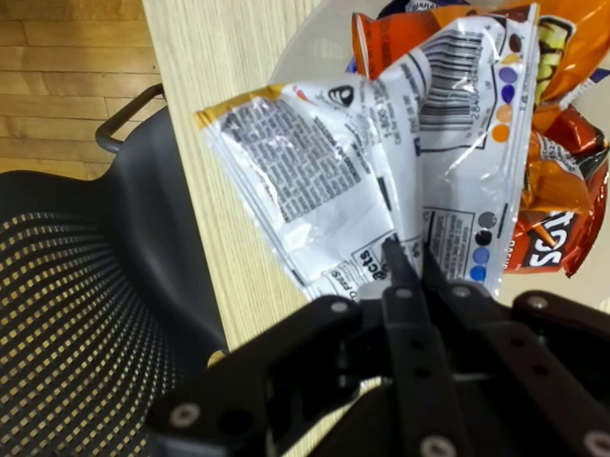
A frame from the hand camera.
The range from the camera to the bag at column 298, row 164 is 5.9 in.
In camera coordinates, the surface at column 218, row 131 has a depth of 6.0 in.
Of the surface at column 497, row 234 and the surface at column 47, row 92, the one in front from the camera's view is the surface at column 497, row 234.
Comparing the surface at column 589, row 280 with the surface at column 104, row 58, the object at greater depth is the surface at column 104, row 58.
